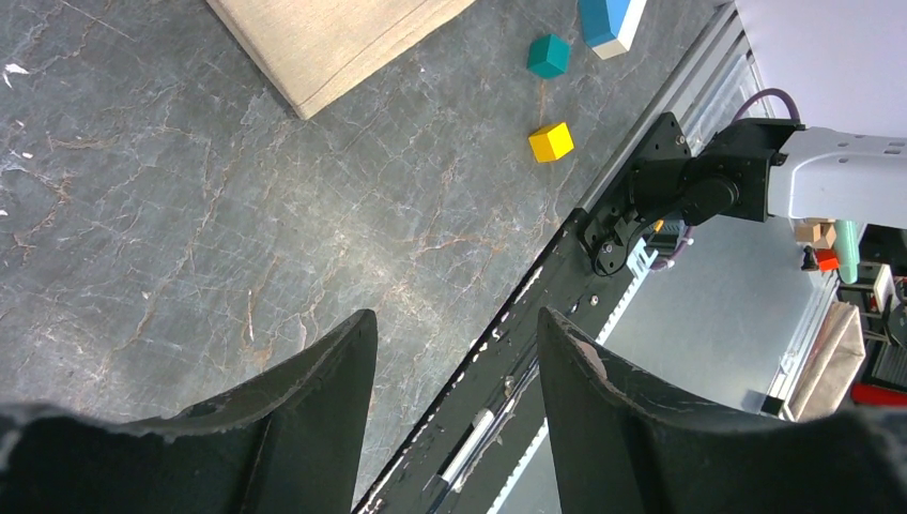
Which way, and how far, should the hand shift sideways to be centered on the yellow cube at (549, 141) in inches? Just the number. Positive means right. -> 3.2
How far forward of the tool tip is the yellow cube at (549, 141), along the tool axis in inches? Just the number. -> 10.0
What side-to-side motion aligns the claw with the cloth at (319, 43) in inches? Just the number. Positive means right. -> -3.6
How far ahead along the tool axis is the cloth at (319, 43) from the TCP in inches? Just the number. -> 8.8
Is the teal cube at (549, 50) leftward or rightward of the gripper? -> right
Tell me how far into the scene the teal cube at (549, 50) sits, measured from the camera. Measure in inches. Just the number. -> 15.5
